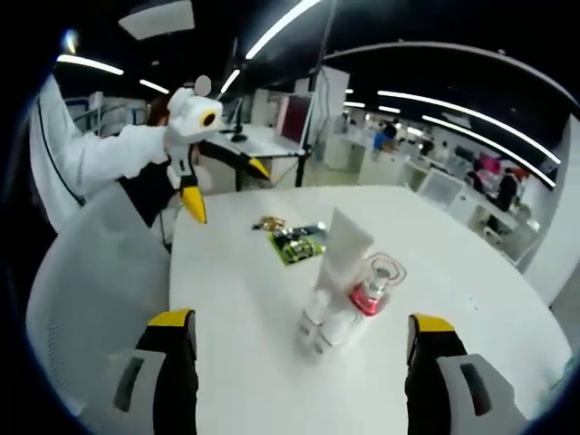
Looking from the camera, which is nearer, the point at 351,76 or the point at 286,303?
the point at 286,303

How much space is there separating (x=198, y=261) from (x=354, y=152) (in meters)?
3.60

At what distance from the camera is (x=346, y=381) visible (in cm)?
19.2

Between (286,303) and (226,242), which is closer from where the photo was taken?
(286,303)

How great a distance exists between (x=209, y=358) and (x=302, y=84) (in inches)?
194.95

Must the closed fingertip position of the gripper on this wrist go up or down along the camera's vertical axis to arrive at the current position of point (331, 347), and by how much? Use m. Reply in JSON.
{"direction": "down", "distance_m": 0.071}

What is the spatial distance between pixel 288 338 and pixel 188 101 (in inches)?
14.38

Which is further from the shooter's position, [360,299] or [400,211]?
[400,211]

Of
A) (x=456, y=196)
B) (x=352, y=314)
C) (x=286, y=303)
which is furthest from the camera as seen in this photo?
(x=456, y=196)

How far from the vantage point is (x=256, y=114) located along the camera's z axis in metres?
4.00

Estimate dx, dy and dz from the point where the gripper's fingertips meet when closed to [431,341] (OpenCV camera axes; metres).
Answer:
(0.049, -0.002, -0.066)

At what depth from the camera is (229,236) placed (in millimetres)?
431

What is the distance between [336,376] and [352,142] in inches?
140.35

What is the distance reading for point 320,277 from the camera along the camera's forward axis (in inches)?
8.91

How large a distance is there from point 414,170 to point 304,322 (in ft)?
8.78

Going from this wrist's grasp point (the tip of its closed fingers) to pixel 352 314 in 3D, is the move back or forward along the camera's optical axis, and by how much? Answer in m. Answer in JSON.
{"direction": "forward", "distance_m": 0.038}

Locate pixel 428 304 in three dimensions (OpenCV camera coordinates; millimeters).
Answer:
(269, 166, 320)

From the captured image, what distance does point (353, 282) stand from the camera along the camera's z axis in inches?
7.33

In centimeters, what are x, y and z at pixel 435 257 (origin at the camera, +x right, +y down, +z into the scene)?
(39.6, 9.4, 46.5)

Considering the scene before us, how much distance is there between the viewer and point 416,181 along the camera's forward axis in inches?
88.48

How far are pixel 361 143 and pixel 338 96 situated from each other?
1.86m

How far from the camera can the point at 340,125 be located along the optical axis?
11.958ft

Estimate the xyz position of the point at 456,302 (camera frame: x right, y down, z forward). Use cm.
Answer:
(36.9, 18.2, 32.2)

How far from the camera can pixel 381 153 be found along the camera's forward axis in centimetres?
246.7

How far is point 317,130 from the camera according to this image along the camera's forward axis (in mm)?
3826

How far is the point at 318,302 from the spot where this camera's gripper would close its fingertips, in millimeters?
57

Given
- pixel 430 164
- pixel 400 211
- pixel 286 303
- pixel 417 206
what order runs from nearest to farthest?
pixel 286 303 → pixel 400 211 → pixel 417 206 → pixel 430 164
